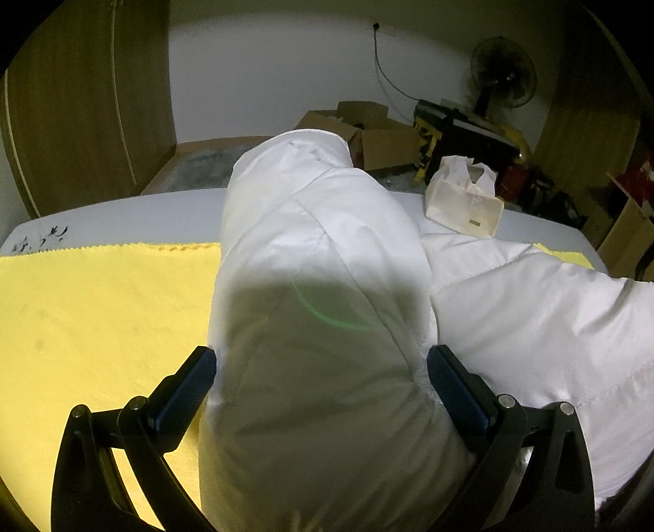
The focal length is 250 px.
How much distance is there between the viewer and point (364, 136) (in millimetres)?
770

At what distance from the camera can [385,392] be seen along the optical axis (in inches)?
3.53

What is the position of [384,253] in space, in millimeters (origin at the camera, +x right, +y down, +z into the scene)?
(31, -9, 123)

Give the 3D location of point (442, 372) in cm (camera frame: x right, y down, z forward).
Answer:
(4.9, 4.0, 8.9)

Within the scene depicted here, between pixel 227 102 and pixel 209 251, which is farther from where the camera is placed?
pixel 227 102

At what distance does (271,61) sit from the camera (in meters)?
0.858

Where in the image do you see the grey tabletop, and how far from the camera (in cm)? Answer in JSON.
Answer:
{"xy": [123, 209], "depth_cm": 23.8}

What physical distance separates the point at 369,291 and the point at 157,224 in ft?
0.758

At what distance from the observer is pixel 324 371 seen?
0.092 m

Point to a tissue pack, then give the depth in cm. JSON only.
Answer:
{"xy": [466, 201], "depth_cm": 24.6}

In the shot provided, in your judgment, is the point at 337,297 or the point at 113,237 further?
the point at 113,237

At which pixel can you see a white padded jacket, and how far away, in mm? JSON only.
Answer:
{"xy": [327, 253], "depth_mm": 114}

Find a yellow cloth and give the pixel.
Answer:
(102, 306)

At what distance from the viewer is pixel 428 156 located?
1.005 m

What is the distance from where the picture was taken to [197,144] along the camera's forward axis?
1089 mm

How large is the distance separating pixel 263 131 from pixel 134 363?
128.7cm

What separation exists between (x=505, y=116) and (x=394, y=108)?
694 mm

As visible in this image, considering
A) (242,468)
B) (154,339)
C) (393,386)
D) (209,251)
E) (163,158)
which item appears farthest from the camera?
(163,158)

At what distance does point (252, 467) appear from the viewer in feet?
0.215

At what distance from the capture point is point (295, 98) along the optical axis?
40.11 inches

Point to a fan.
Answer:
(502, 73)

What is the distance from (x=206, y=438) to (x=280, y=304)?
6.9cm
